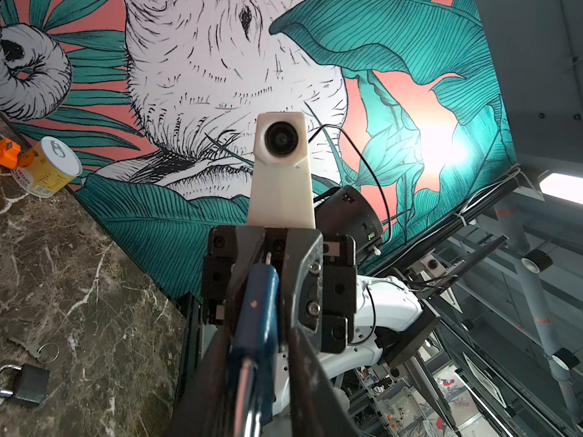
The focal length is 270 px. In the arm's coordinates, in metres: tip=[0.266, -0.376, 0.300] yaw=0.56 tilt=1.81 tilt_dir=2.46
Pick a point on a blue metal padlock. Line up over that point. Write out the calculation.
Blue metal padlock: at (257, 313)
Going straight down, the gripper lands: below the image
Offset right in the image: about -0.007 m
Offset up in the image: about 0.001 m
Image right, in the arm's axes = (cos(yaw), sin(yaw)) = (cos(0.56), sin(0.56)) = (0.847, 0.531)
Image up, in the arm's axes = (-sin(yaw), cos(yaw)) = (-0.531, 0.847)
Move = offset right * image right + offset up * image up = -0.007 * (0.847, 0.531) + 0.001 * (-0.531, 0.847) = (-0.006, -0.003) m
Target = tip + move = (0.266, -0.376) + (-0.006, -0.003) = (0.260, -0.379) m
Length of the move = sqrt((-0.006)^2 + (-0.003)^2) = 0.007 m
Lined up before the move (within 0.02 m)? 0.007 < 0.02, so yes
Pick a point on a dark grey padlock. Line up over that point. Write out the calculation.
Dark grey padlock: at (22, 381)
Going straight down, the gripper lands: below the image
Offset right in the image: about -0.027 m
Offset up in the image: about 0.175 m
Image right, in the arm's axes = (cos(yaw), sin(yaw)) = (cos(0.56), sin(0.56)) = (0.847, 0.531)
Image up, in the arm's axes = (-sin(yaw), cos(yaw)) = (-0.531, 0.847)
Move = offset right * image right + offset up * image up = -0.027 * (0.847, 0.531) + 0.175 * (-0.531, 0.847) = (-0.116, 0.134) m
Target = tip + move = (0.266, -0.376) + (-0.116, 0.134) = (0.150, -0.242) m
Length of the move = sqrt((-0.116)^2 + 0.134^2) = 0.177 m
Lined up before the move (within 0.02 m)? 0.177 >= 0.02, so no
